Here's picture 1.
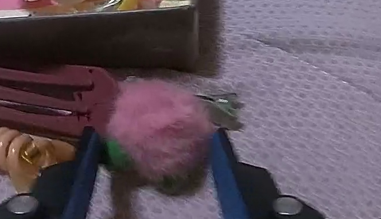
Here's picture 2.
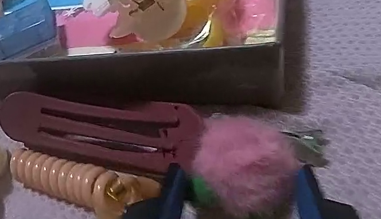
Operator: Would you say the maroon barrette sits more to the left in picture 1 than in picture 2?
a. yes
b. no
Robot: a
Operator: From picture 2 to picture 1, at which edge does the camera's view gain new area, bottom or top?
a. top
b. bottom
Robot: b
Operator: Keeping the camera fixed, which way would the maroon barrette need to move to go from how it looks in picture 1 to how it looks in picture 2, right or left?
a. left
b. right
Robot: b
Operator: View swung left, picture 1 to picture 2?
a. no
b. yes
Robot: b
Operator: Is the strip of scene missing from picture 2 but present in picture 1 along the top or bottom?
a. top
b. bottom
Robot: b
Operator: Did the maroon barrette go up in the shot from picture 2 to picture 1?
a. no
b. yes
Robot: b
